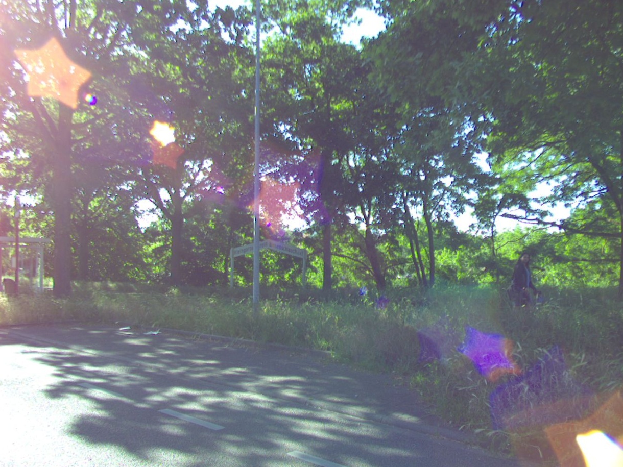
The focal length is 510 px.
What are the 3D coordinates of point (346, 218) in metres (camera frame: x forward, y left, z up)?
(22.53, -1.59, 0.66)

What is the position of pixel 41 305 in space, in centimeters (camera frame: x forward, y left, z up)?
(1338, 709, -184)

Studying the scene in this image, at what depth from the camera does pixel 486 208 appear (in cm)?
2149

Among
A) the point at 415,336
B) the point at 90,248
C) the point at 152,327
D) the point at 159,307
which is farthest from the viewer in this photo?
the point at 90,248

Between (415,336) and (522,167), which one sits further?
(522,167)

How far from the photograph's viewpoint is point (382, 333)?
7.58 metres

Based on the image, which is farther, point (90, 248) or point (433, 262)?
point (90, 248)

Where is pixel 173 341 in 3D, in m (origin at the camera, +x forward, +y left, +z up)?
(10.17, 2.77, -2.12)

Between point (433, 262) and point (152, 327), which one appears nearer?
point (152, 327)

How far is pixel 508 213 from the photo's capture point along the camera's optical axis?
21.1 metres

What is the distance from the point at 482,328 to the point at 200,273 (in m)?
22.3

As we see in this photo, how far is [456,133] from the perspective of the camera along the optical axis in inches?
185

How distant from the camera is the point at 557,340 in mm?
5321

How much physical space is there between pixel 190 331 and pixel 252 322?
1729 millimetres

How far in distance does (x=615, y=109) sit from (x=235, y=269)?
2262 cm

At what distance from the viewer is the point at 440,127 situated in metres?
4.72

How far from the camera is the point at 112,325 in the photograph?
1248 centimetres

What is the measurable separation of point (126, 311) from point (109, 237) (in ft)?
77.2

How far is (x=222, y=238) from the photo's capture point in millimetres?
27879

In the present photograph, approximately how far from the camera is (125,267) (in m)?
32.8

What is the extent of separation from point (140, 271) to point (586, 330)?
33.9 metres

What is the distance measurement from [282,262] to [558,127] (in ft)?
64.0

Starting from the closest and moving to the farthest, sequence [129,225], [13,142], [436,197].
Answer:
[436,197]
[13,142]
[129,225]
